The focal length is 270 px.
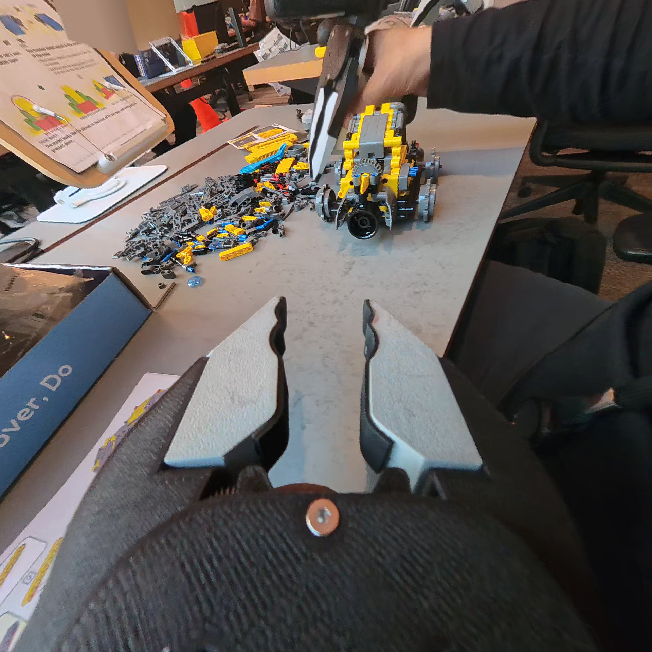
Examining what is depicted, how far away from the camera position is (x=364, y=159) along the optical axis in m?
0.253

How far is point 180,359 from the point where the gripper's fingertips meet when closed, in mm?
156

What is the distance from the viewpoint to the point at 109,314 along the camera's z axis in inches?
9.48

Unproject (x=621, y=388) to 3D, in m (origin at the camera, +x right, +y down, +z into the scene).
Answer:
(0.194, 0.041, 0.179)

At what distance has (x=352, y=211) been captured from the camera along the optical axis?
26.2 cm

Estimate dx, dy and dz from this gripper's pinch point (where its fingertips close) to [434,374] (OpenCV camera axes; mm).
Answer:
(34, 30, -66)

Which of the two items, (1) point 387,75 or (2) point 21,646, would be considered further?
(1) point 387,75

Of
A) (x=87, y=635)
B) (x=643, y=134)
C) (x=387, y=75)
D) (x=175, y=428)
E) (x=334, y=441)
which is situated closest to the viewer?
(x=87, y=635)

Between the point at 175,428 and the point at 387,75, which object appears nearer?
the point at 175,428

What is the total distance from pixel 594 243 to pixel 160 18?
7.544ft

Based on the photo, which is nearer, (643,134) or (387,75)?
(387,75)

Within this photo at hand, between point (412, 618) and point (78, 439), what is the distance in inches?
10.12

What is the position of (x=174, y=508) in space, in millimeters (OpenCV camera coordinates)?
(-30, 36, 54)

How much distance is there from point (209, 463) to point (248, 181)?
0.443 metres

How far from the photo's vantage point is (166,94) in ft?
5.368

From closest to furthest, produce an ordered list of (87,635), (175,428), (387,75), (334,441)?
(87,635), (175,428), (334,441), (387,75)

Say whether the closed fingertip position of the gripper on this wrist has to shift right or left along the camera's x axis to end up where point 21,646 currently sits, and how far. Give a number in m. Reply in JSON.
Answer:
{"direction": "left", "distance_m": 0.044}

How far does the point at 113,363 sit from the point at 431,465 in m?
0.283

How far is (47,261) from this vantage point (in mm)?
405

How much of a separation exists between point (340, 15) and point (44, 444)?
46.7 centimetres

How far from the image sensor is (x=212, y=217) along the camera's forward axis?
1.258 feet

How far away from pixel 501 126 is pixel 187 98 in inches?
82.33

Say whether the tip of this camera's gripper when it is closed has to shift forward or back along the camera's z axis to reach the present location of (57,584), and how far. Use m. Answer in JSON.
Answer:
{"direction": "back", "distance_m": 0.107}

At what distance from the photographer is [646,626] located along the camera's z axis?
0.366 feet

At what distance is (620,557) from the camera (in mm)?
126

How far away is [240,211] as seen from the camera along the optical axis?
1.264ft

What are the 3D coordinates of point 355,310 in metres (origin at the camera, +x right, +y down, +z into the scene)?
(0.026, -0.014, 0.236)
